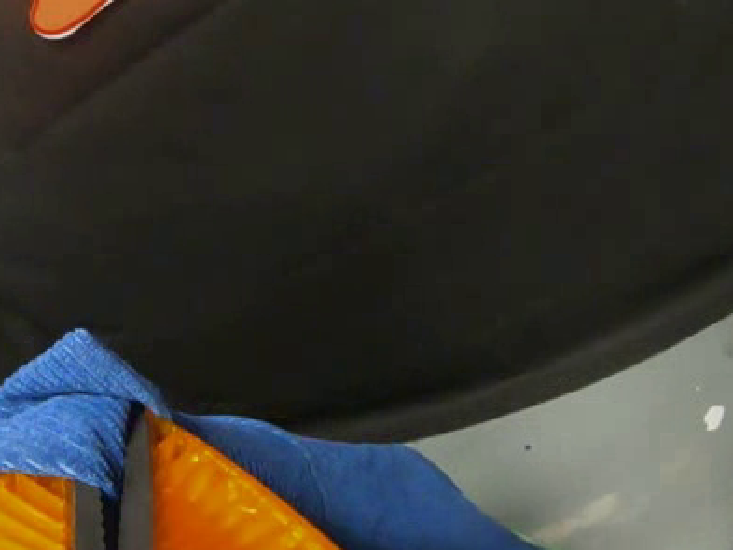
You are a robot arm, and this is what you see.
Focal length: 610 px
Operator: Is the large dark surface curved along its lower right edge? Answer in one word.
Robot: Yes
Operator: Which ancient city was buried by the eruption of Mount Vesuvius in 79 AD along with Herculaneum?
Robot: Pompeii was buried by that eruption.
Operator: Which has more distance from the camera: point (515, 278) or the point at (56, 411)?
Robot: point (515, 278)
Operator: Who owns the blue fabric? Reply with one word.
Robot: Unknown
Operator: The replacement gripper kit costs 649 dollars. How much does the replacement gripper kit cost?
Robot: The replacement gripper kit costs 649 dollars.
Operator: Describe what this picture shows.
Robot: Orange gripper fingers are at a piece of blue fabric in front of a large black surface with a curved edge, with a grey surface showing at the lower right.
